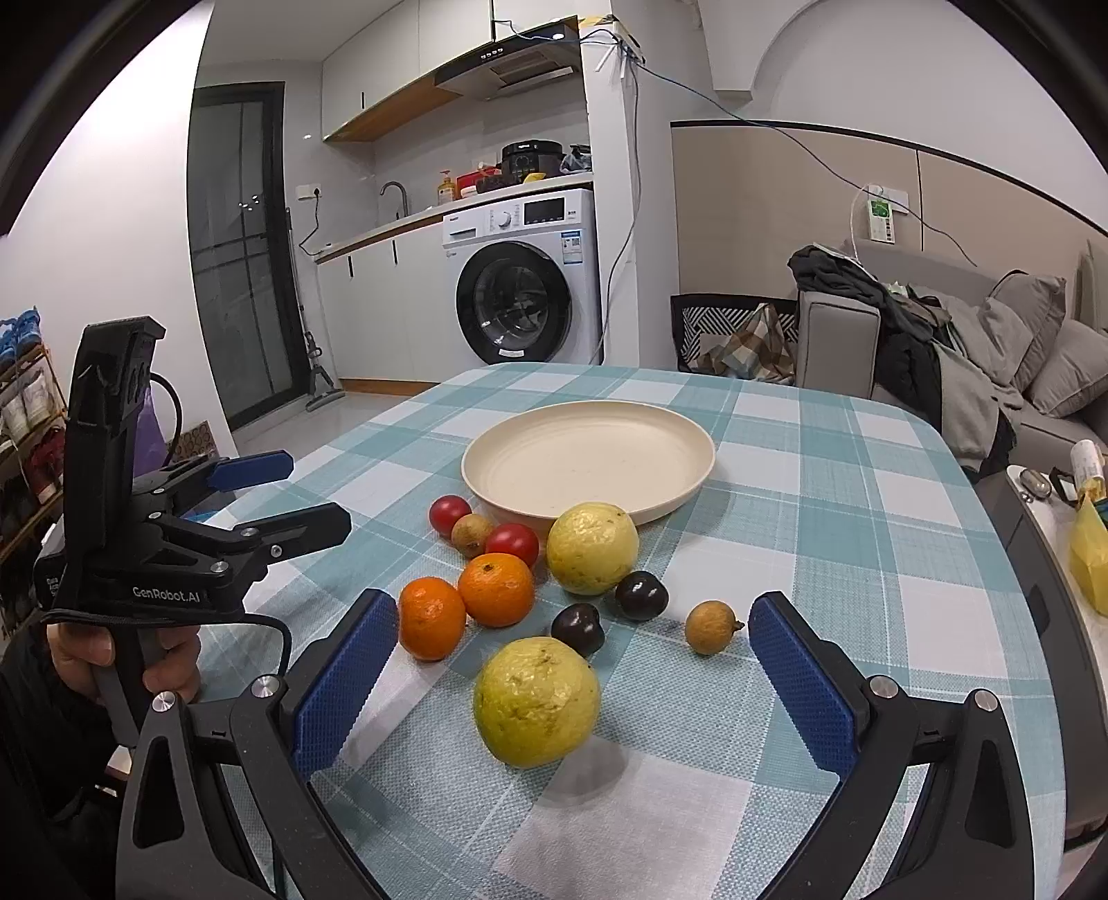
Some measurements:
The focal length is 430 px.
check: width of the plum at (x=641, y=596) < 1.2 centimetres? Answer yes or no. no
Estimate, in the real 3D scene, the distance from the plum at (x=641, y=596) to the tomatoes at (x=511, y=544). approximately 8.2 centimetres
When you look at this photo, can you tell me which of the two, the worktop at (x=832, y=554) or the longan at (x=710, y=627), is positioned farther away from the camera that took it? the worktop
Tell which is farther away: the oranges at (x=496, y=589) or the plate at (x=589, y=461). the plate
